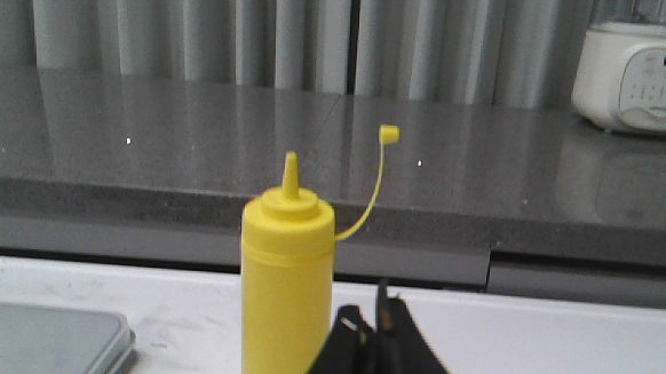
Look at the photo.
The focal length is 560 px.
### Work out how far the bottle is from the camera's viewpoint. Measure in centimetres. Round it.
36

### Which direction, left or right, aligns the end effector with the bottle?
left

